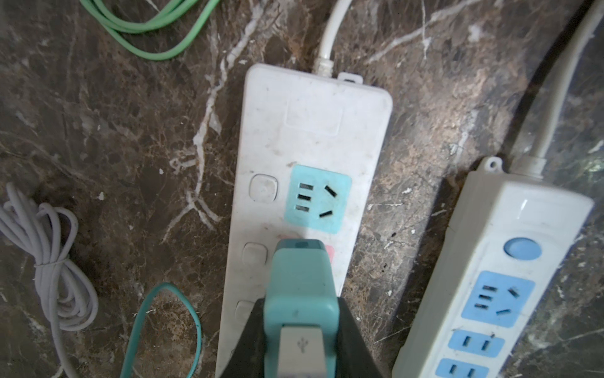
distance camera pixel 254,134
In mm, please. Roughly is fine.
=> about 115 millimeters
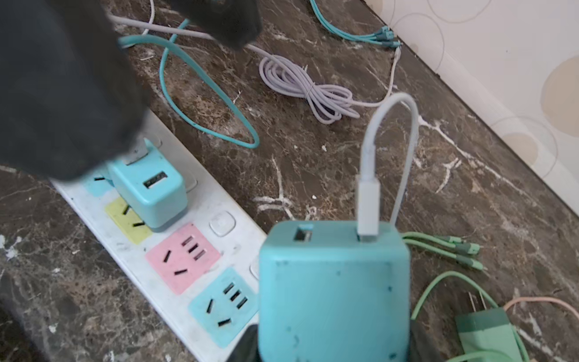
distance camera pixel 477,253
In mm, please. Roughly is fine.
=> about 292 millimeters
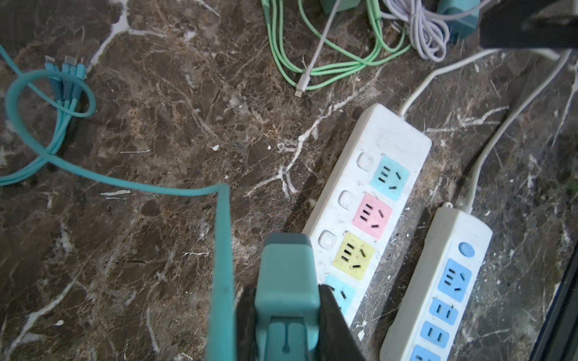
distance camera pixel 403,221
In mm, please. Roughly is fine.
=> about 243 millimeters
